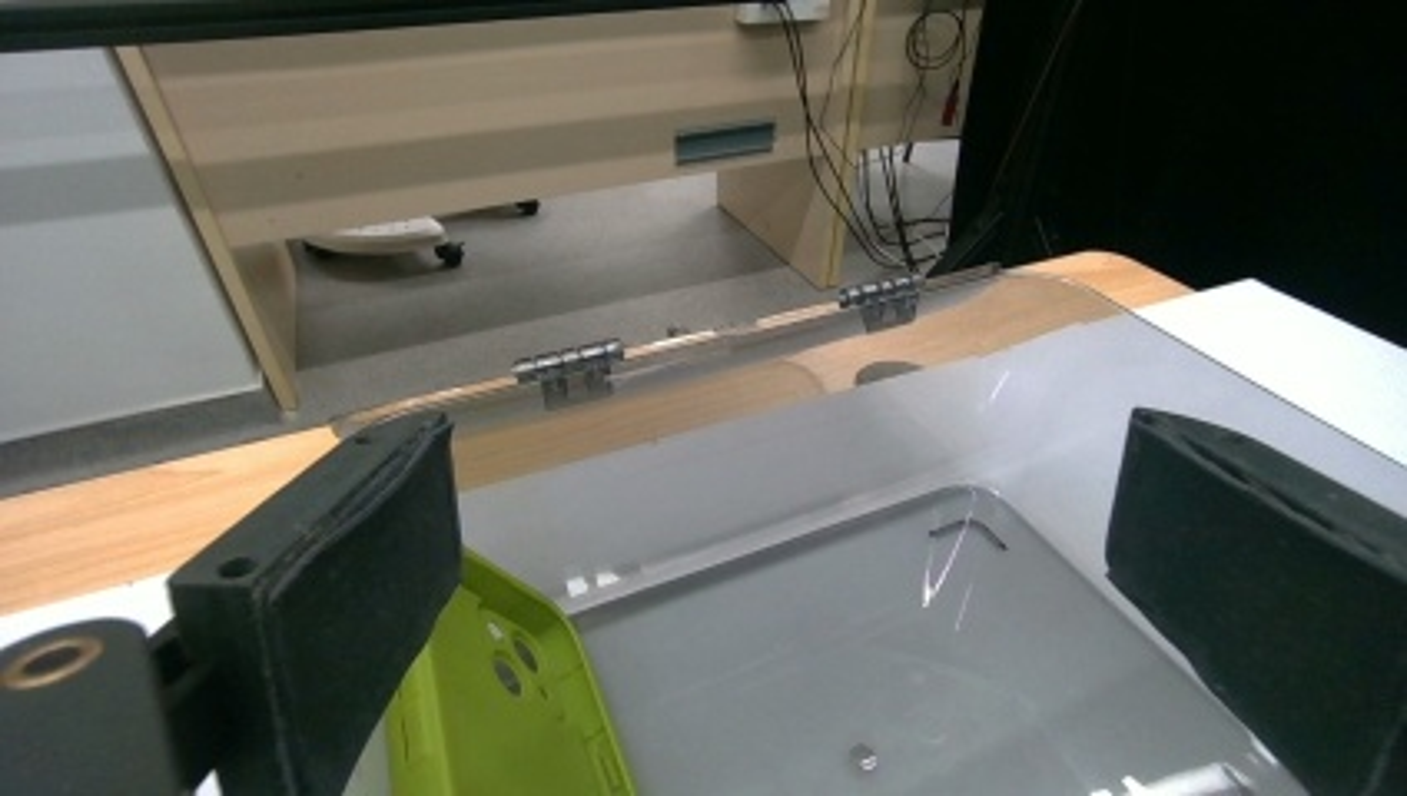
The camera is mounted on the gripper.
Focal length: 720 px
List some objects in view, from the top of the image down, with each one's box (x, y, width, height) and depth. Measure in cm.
wooden desk: [119, 0, 804, 408]; 109.9 cm
black curtain: [952, 0, 455, 345]; 111.3 cm
black cable: [879, 3, 87, 266]; 144.3 cm
wooden desk: [0, 255, 1188, 359]; 30.4 cm
metal hinge: [840, 275, 83, 57]; 23.0 cm
metal hinge: [511, 338, 113, 73]; 19.8 cm

